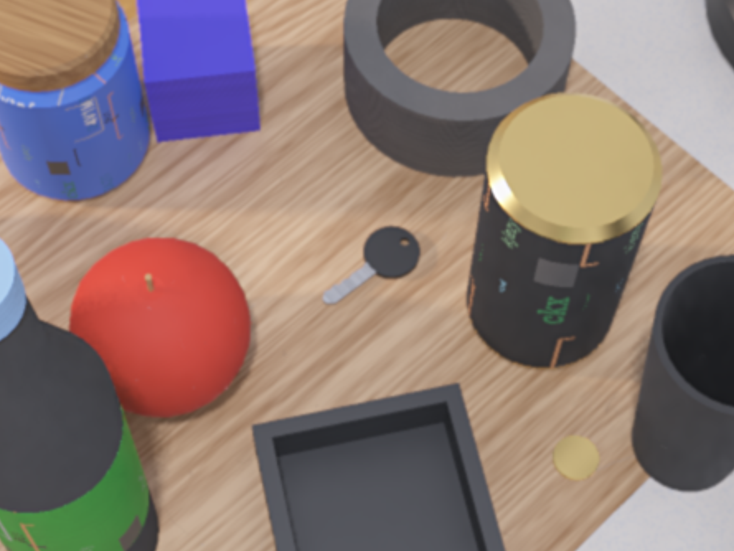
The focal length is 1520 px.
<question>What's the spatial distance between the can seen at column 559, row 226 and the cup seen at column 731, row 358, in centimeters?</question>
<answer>11 centimetres.</answer>
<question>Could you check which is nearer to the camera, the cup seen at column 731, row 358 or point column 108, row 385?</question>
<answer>Point column 108, row 385.</answer>
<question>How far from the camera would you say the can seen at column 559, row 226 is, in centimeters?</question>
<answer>56 centimetres.</answer>
